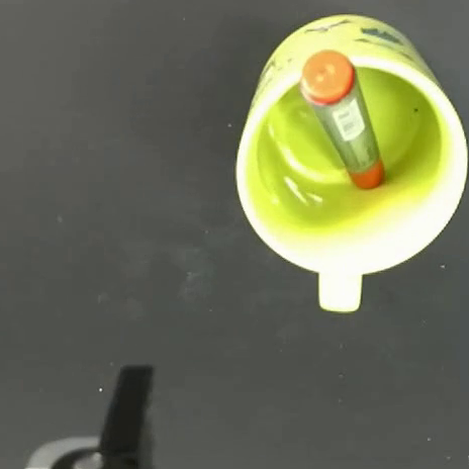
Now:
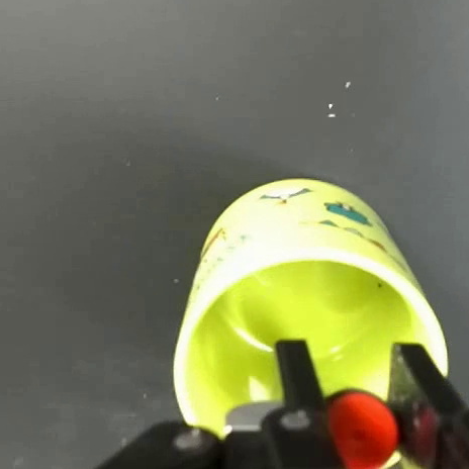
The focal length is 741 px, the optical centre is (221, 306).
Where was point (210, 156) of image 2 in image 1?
[259, 1]
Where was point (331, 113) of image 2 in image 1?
out of view
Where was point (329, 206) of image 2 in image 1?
[364, 30]
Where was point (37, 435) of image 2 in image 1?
[117, 272]
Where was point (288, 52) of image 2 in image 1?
out of view
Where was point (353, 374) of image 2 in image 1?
[392, 192]
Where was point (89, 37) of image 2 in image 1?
out of view
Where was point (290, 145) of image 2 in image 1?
out of view
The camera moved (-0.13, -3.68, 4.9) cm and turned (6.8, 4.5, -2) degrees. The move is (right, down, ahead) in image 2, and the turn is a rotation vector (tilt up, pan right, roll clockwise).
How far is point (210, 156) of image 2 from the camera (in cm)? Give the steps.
In image 1: (259, 1)
Lens distortion: small
With the camera's turn undone = (259, 1) rotated by (-6.8, -4.5, 2) degrees = (209, 100)
Disparity in y = 100 − 156 = -56 px
Pixels from centre = 100 − 306 = -206 px
Depth = (focal length × move down − pixels from centre × move ahead) ÷ disparity = (741 × (-3.68) − (-206) × 4.9) ÷ (-56) = (-2726.88 − (-1009.4)) ÷ (-56) = -1717.48 ÷ (-56) = 30.7 cm
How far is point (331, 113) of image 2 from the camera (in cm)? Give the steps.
In image 1: out of view, so can't triangulate
Depth by eye ≈ 30.2 cm
